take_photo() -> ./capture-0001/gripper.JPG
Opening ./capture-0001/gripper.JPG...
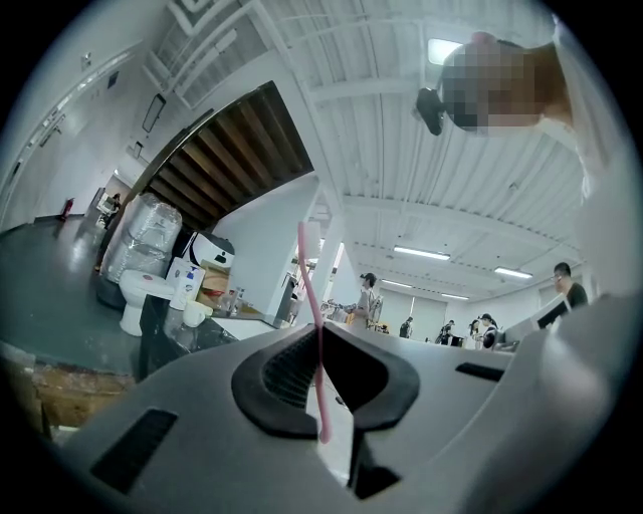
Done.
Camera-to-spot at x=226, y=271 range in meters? Roughly 1.52 meters from the viewpoint.
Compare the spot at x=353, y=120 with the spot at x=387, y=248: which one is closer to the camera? The spot at x=353, y=120 is the nearer one.
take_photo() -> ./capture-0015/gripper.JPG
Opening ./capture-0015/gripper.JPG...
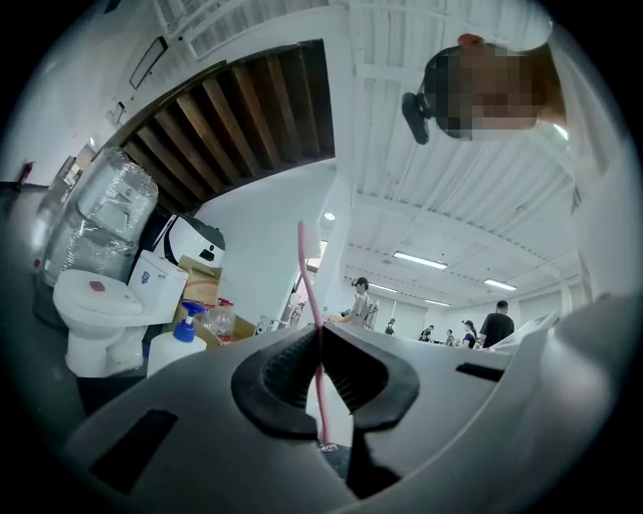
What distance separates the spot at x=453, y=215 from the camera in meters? That's 1.87 meters.
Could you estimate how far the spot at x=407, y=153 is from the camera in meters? It's about 1.40 meters away.
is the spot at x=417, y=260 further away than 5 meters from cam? no
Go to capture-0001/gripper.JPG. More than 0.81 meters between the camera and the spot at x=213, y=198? yes
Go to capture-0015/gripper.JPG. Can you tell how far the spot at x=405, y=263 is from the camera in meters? Depth: 3.63 meters.
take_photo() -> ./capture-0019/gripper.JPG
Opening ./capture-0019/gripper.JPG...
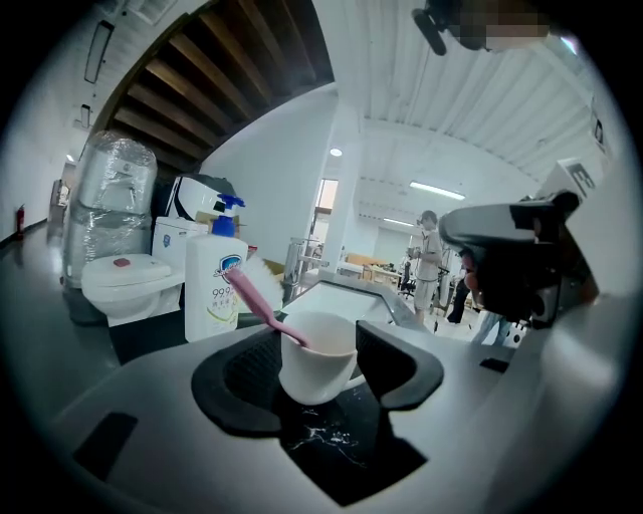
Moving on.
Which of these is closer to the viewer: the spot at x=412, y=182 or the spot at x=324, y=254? Going with the spot at x=324, y=254.
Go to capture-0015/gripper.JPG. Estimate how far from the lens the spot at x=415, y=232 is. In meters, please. Around 2.57 meters.
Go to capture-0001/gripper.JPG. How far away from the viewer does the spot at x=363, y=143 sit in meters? Close to 1.53 meters.
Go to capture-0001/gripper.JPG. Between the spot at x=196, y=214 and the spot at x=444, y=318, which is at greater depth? Looks like the spot at x=444, y=318.
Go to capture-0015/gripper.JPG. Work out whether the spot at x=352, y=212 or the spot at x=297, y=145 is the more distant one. Looks like the spot at x=352, y=212.
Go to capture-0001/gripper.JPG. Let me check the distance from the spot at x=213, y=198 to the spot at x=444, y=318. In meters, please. Around 7.32 meters, point to point.
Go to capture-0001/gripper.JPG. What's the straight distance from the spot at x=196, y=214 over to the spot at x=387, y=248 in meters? The distance is about 4.15 meters.
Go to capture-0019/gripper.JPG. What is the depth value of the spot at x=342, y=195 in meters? Approximately 2.02 meters.
